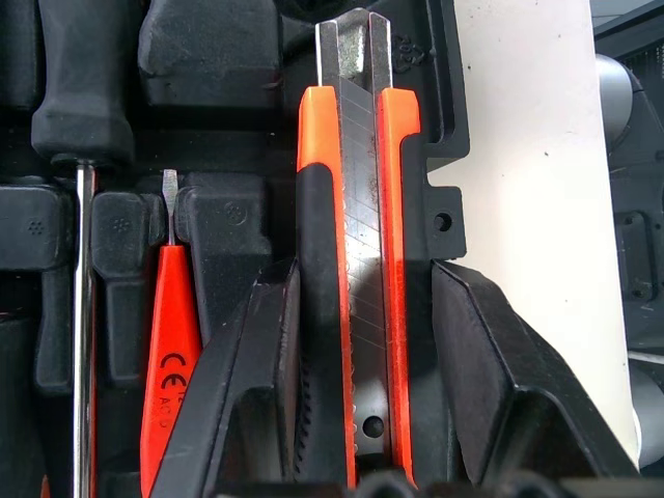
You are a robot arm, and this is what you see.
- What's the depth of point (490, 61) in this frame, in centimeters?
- Roughly 14.5 centimeters.
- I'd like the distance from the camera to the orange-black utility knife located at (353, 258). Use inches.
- Roughly 4.0 inches.
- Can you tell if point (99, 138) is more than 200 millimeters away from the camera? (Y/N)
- N.
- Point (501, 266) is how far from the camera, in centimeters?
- Roughly 13.9 centimeters.
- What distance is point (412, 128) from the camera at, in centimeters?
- Roughly 10.8 centimeters.
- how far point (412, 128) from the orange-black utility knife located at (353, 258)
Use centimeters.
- Roughly 3.8 centimeters.
